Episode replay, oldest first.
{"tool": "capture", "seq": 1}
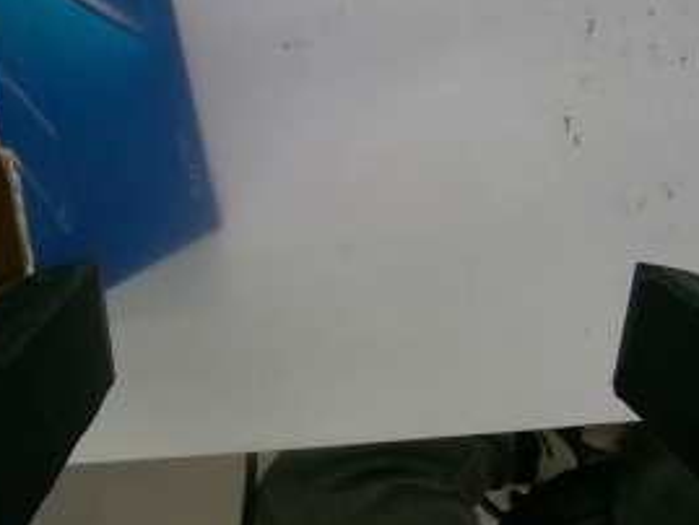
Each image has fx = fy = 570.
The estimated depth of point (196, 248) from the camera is 0.309 meters.
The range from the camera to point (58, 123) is 0.160 meters.
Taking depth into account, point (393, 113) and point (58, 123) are 0.171 meters apart.
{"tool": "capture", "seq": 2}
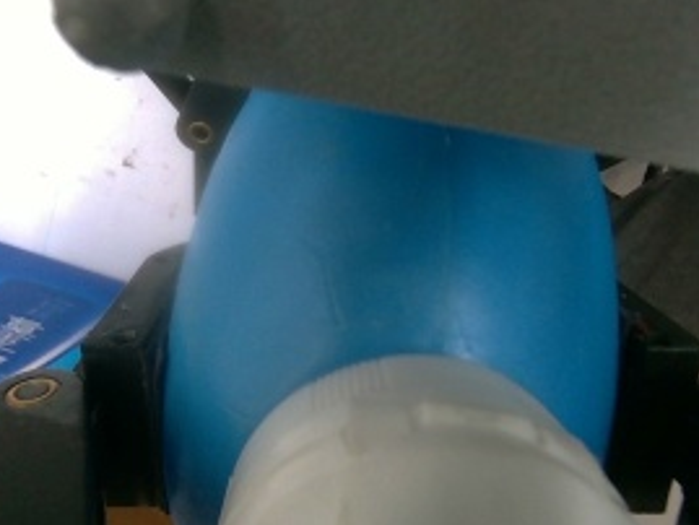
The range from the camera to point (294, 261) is 0.070 meters.
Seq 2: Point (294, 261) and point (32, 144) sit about 0.347 meters from each other.
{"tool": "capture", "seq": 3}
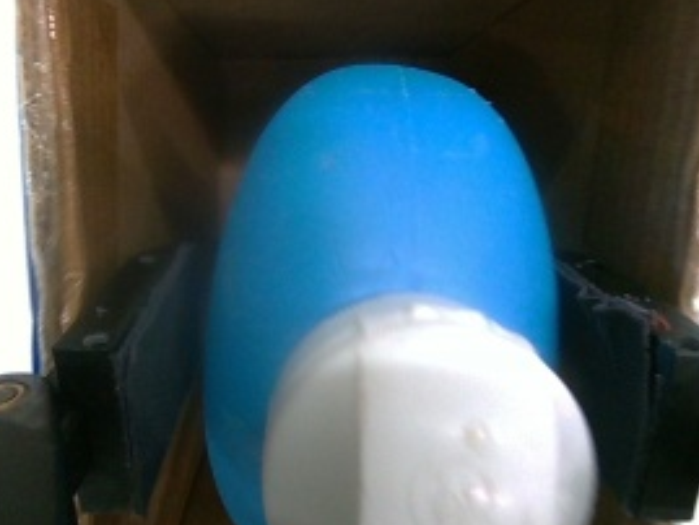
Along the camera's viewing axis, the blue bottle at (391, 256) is 0.068 meters out.
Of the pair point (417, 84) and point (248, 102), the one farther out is point (248, 102).
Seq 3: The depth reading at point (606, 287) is 0.080 meters.
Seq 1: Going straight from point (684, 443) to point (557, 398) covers 0.249 meters.
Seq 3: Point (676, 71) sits 0.089 meters from the camera.
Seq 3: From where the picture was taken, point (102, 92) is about 0.091 meters away.
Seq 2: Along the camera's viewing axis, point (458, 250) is 0.070 meters out.
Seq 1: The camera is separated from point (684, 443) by 0.083 meters.
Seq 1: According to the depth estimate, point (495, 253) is 0.301 meters from the camera.
